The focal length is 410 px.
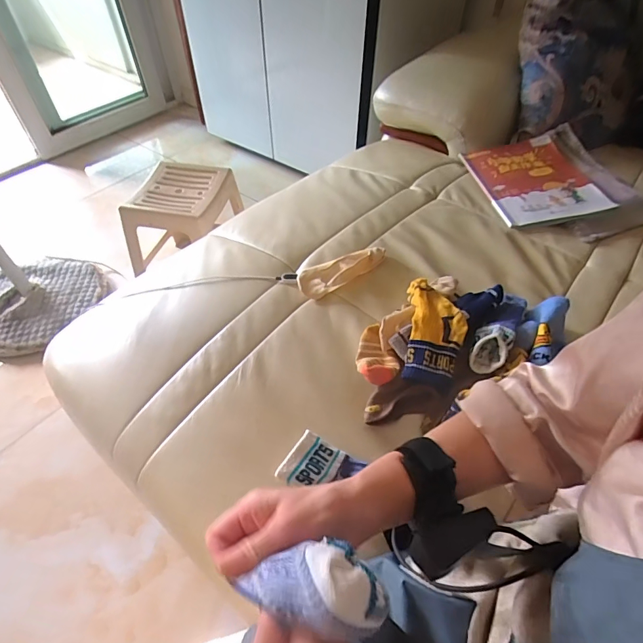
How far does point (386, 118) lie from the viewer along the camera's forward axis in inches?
41.45

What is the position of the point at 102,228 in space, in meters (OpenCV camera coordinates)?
(-0.755, -0.321, 1.403)

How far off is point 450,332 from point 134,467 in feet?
1.476

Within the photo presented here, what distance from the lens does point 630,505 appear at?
0.742ft

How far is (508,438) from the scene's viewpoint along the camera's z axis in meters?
0.331

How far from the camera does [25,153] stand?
5.401 feet

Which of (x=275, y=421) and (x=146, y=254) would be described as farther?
(x=146, y=254)

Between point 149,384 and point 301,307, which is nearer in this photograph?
point 149,384

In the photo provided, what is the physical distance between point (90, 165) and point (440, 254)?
1.633 metres

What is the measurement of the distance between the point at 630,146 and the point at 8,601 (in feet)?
5.129

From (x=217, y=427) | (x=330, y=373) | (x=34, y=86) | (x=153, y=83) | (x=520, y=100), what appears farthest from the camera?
(x=153, y=83)

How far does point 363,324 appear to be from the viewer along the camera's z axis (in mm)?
626

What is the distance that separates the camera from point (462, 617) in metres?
0.344

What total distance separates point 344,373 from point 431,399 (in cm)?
13.1

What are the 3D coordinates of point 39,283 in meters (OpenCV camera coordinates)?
(-0.796, -0.107, 1.152)

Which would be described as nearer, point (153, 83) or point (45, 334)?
point (45, 334)

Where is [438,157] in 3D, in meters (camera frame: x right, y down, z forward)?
(0.286, -0.402, 0.997)

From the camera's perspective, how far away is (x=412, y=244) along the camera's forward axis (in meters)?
0.725

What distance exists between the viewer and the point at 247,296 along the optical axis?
0.665 meters

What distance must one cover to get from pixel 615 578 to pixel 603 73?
1126 mm

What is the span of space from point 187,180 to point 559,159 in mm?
891

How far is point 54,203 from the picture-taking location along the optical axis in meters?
1.420

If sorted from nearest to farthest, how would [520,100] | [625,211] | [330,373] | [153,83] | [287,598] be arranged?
[287,598] → [330,373] → [625,211] → [520,100] → [153,83]
